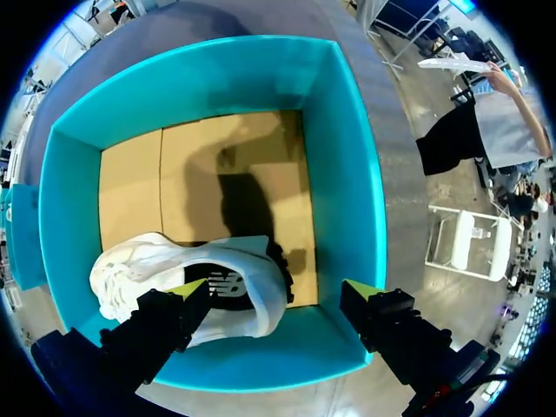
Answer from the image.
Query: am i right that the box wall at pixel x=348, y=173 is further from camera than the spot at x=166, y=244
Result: nope
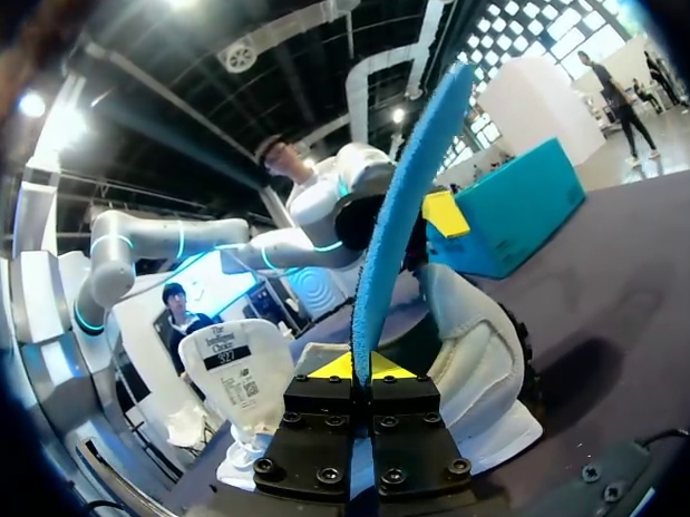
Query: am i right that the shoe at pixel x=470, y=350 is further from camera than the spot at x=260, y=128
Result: nope
